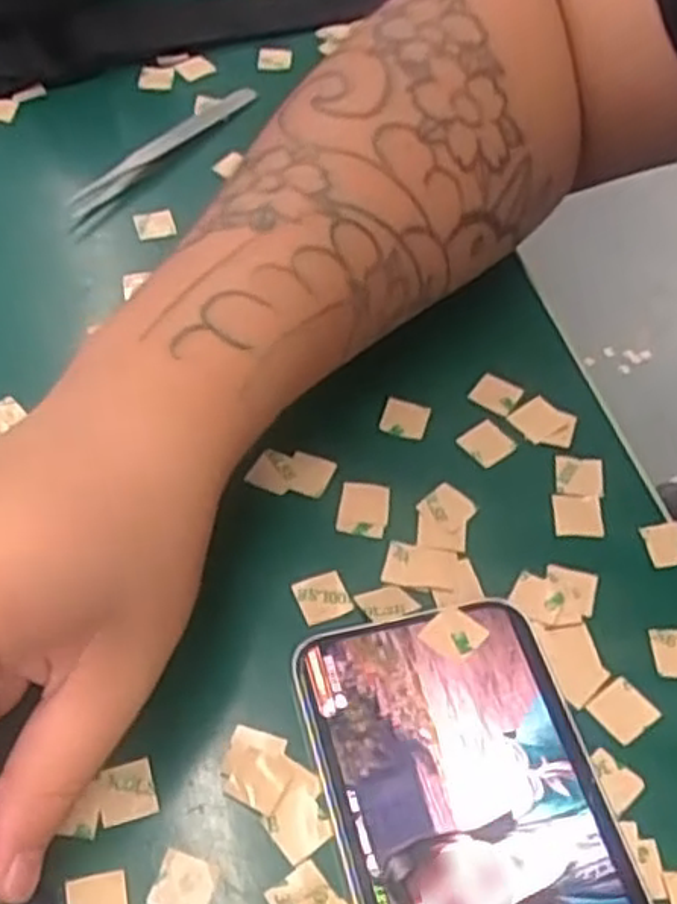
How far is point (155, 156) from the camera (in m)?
0.377
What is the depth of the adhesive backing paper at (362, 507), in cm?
29.3
